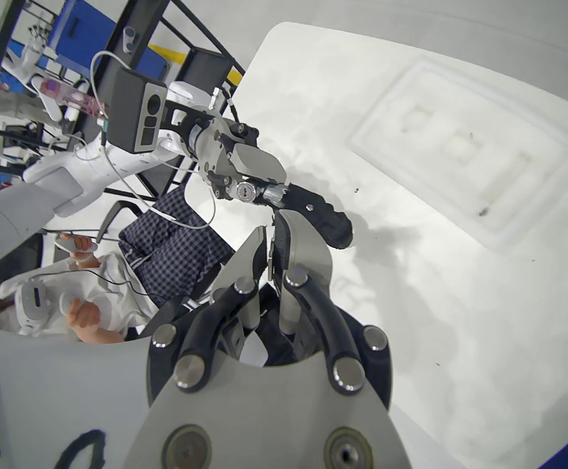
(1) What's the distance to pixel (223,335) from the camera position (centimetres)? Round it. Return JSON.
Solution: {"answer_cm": 7}
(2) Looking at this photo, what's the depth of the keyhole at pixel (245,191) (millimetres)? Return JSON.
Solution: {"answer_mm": 206}
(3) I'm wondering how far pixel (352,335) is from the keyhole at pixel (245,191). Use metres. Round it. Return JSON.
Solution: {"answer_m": 0.16}
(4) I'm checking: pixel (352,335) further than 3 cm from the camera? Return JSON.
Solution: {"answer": true}
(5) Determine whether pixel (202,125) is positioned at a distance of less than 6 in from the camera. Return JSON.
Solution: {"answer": false}
